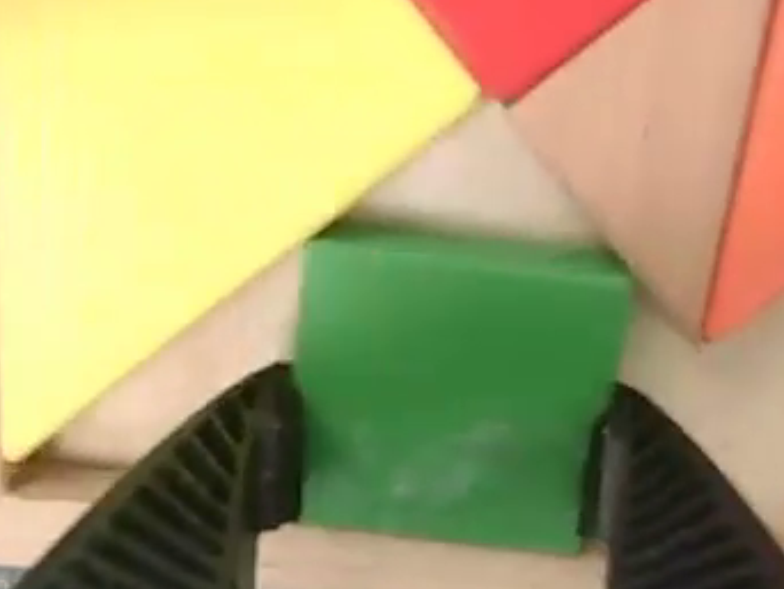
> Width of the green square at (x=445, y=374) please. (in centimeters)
3.9 centimeters
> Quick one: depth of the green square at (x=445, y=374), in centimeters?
13.0 centimeters
